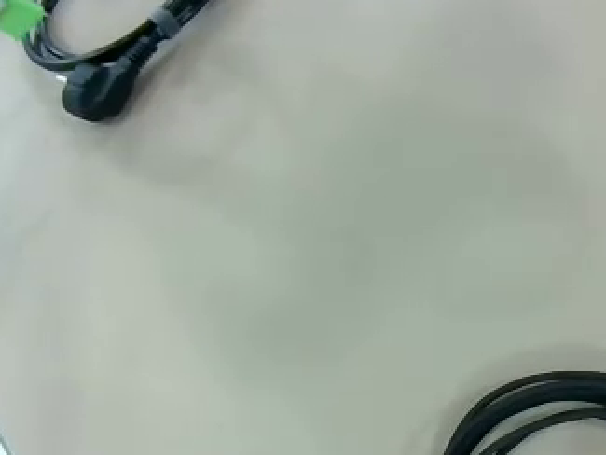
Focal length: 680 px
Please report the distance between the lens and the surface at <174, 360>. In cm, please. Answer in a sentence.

The surface at <174, 360> lies at roughly 37.7 cm from the camera.

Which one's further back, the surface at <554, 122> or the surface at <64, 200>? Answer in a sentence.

Of the two, the surface at <554, 122> and the surface at <64, 200>, the farther is the surface at <64, 200>.

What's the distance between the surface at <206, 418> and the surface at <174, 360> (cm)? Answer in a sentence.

distance from the surface at <206, 418> to the surface at <174, 360> is roughly 3.9 cm

